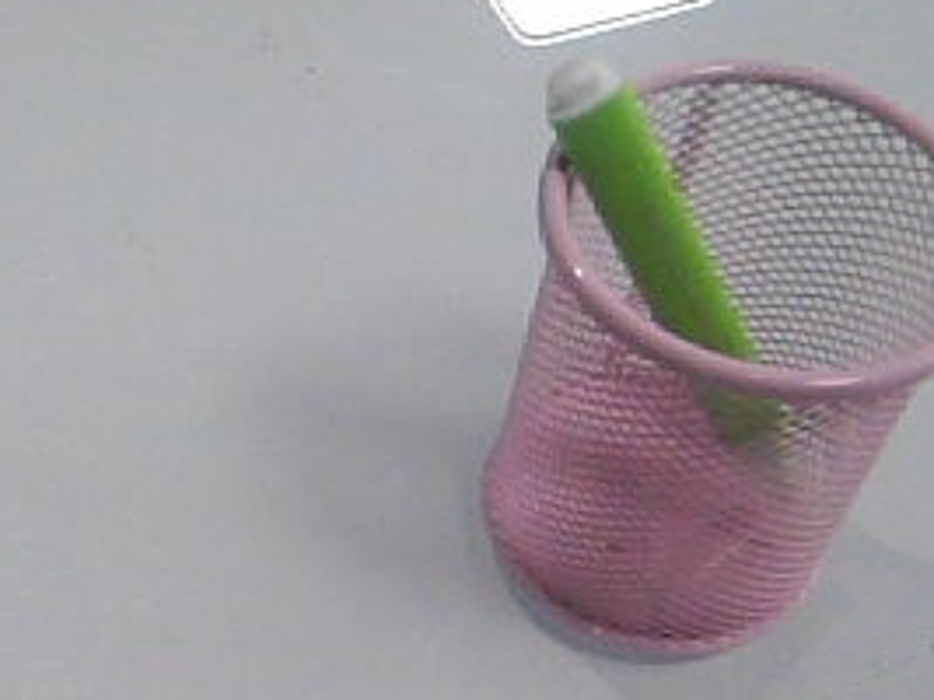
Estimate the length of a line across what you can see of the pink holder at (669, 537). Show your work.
Real size ~ 12.7 cm
Edges: (533, 594), (865, 92)
Size in the image = sqrt((865 - 533)**2 + (594 - 92)**2) = 602 px
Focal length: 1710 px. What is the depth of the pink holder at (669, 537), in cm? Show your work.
Depth = focal length * real size / size in the image = 1710 * 12.7 / 602 = 36.1 cm
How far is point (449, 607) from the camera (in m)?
0.40
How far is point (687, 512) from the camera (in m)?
0.35
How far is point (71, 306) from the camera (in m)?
0.45
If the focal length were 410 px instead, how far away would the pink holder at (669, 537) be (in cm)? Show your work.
Depth = focal length * real size / size in the image = 410 * 12.7 / 602 = 8.6 cm
